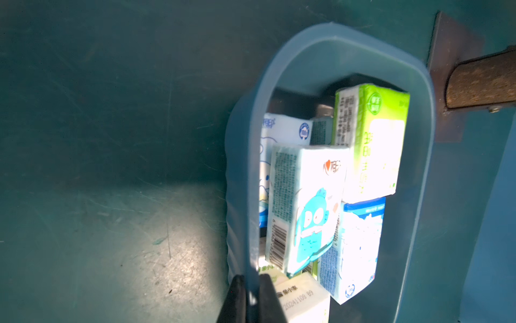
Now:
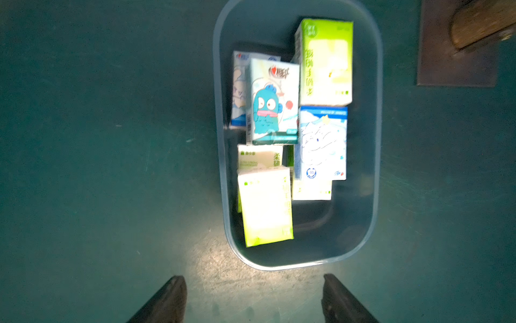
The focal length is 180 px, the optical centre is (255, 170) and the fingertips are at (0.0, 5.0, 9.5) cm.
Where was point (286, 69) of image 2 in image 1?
[339, 159]
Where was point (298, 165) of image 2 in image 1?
[333, 278]
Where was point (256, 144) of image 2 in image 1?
[291, 277]
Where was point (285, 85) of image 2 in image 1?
[334, 182]
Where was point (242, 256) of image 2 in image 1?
out of view
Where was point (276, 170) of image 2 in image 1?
[316, 302]
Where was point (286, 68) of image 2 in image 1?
[339, 158]
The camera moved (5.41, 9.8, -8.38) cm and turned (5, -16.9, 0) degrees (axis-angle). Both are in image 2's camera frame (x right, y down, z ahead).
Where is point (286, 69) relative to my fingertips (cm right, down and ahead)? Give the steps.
Match in image 1: (339, 159)
Lens distortion: small
With the camera's turn undone = (339, 159) rotated by (-5, 16.9, 0) degrees = (416, 174)
Disparity in x = 416 - 286 = 130 px
Pixels from centre = 416 - 255 = 161 px
Depth = (focal length * move right - pixels from centre * move ahead) / disparity = (180 * 5.41 - 161 * (-8.38)) / 130 = (973.8 - (-1349.18)) / 130 = 2322.98 / 130 = 17.9 cm
Right of the camera ≈ 3.1 cm
Down from the camera ≈ -9.5 cm
From the fingertips = (right, down, depth) - fingertips = (3.1, -9.5, 17.9) - (0.0, 5.0, 9.5) = (3.1, -14.5, 8.4) cm
Between the fingers? no
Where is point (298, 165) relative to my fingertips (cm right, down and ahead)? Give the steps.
Match in image 1: (333, 278)
Lens distortion: small
With the camera's turn undone = (333, 278) rotated by (-5, 16.9, 0) degrees = (417, 327)
Disparity in y = 327 - 165 = 162 px
Pixels from centre = 327 - 170 = 157 px
Depth = (focal length * move down - pixels from centre * move ahead) / disparity = (180 * 9.8 - 157 * (-8.38)) / 162 = (1764 - (-1315.66)) / 162 = 3079.66 / 162 = 19.0 cm
Right of the camera = (x - centre x) * depth / focal length = (298 - 255) * 19.0 / 180 = 4.5 cm
Down from the camera = (y - centre y) * depth / focal length = (165 - 170) * 19.0 / 180 = -0.5 cm
From the fingertips = (right, down, depth) - fingertips = (4.5, -0.5, 19.0) - (0.0, 5.0, 9.5) = (4.5, -5.5, 9.5) cm
Between the fingers? no
